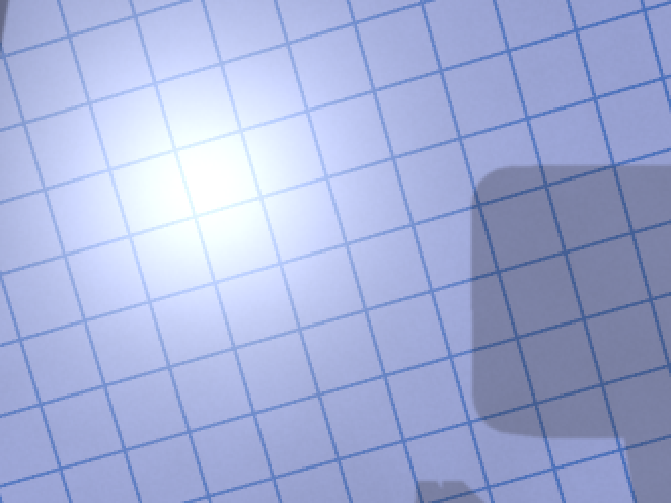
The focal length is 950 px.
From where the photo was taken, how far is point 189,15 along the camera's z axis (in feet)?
0.554

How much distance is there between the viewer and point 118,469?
17.1 centimetres

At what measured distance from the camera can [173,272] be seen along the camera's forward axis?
0.557 ft

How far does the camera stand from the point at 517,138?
167 mm

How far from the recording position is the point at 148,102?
0.556 feet

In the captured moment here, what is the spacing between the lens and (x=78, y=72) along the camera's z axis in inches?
6.69

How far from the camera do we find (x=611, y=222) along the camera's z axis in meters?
0.167

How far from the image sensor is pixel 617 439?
0.548 ft

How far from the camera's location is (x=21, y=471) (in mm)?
171
